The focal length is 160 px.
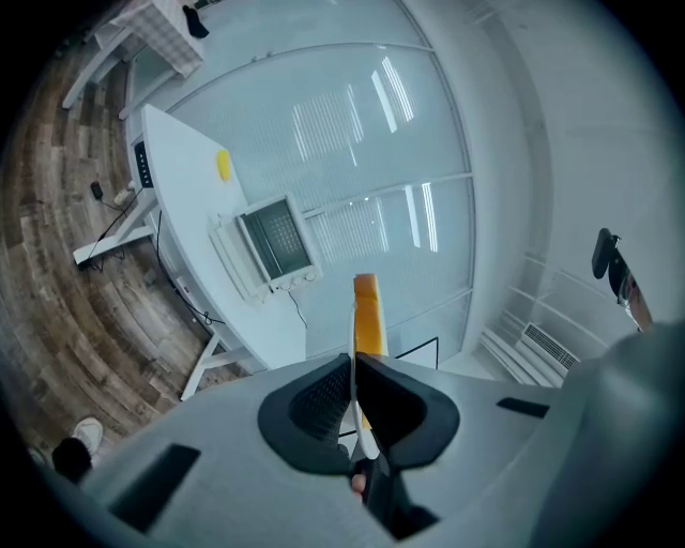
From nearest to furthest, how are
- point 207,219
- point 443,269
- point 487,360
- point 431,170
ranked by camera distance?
point 207,219
point 431,170
point 443,269
point 487,360

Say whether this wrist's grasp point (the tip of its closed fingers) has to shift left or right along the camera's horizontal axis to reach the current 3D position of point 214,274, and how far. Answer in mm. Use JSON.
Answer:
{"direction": "left", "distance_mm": 359}

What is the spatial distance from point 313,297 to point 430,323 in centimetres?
104.3

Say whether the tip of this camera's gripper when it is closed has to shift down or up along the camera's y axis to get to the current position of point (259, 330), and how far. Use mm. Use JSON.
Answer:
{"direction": "down", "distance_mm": 133}

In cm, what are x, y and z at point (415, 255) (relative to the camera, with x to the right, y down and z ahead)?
(46.3, -12.8, 102.7)

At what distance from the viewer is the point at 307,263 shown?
0.70 meters

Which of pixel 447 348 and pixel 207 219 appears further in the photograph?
pixel 447 348

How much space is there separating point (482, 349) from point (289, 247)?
2437 millimetres

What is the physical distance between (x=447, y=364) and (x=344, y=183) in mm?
2179

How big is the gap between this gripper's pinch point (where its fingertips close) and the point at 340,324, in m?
1.07

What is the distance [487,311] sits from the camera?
4.606ft

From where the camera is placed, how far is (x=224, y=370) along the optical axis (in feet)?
3.02

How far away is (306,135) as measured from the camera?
644 millimetres

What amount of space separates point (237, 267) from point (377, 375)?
52.9cm

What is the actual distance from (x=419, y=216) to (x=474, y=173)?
0.56m

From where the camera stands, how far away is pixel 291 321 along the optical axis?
81.9cm

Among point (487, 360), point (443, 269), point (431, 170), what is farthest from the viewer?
point (487, 360)

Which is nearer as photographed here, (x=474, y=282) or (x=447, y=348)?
(x=474, y=282)

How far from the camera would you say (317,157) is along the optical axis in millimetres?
703

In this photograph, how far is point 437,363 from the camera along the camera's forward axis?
1132 mm

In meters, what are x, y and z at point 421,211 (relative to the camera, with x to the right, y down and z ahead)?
(0.463, -0.393, 0.915)

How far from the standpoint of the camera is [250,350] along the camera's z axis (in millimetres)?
404

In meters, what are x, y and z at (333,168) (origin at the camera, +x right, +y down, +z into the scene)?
(-0.067, -0.544, 0.739)

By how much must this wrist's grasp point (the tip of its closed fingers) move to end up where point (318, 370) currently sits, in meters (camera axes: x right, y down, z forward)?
(-0.023, -0.003, -0.033)

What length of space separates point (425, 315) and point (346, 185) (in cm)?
114.1

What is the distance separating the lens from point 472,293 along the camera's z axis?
1.24 meters

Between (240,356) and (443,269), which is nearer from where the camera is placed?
(240,356)
